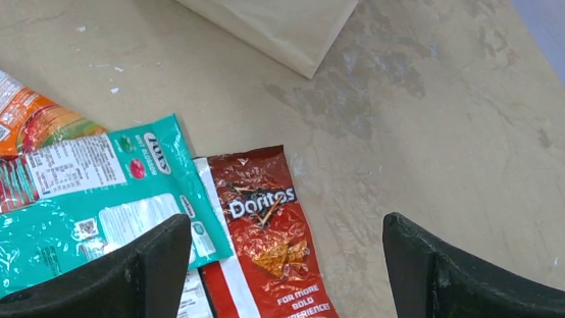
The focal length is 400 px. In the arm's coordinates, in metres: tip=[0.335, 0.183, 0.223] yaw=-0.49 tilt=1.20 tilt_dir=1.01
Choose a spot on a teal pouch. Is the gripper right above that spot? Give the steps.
Teal pouch: at (48, 209)
Spot straight below the gripper: (244, 264)
Error right in the image ≈ -0.139 m
Error up in the image ≈ 0.031 m
Image right, in the arm's axes = (cos(yaw), sin(yaw)) = (cos(-0.49), sin(-0.49)) = (0.882, -0.471)
Image up, in the arm's axes = (-sin(yaw), cos(yaw)) = (0.471, 0.882)
Move = error right × image right + error up × image up = -0.139 × (0.882, -0.471) + 0.031 × (0.471, 0.882) = (-0.108, 0.093) m
Target = tip + move = (0.335, 0.183) + (-0.108, 0.093) = (0.227, 0.276) m
Distance to move = √((-0.108)² + 0.093²) = 0.143 m
Lined up (within 0.02 m)? 0.143 ≥ 0.02, so no
